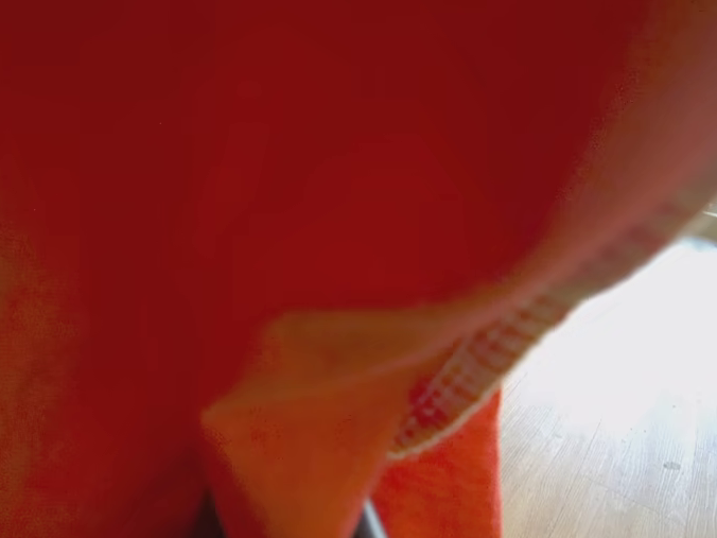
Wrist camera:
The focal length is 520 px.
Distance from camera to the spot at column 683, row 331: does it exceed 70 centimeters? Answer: yes
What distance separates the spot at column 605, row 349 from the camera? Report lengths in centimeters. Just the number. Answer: 146.0
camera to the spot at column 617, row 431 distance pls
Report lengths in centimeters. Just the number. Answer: 111.5
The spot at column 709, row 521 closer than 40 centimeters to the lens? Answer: no
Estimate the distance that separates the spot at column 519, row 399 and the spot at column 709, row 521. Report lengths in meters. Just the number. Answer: 0.365
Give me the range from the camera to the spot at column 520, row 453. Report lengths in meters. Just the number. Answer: 0.972
